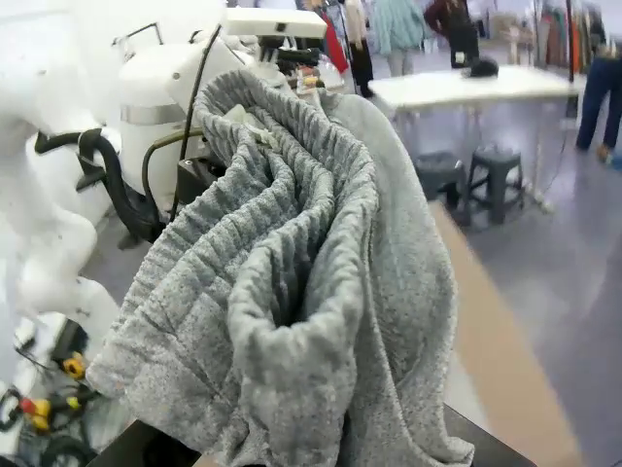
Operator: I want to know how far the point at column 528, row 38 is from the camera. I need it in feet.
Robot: approx. 13.0 ft
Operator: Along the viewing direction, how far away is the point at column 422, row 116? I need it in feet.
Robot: approx. 12.2 ft
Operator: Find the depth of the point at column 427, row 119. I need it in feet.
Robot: approx. 11.8 ft
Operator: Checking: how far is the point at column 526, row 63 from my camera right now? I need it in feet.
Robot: approx. 11.7 ft
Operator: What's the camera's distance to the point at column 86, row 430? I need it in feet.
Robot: approx. 2.1 ft
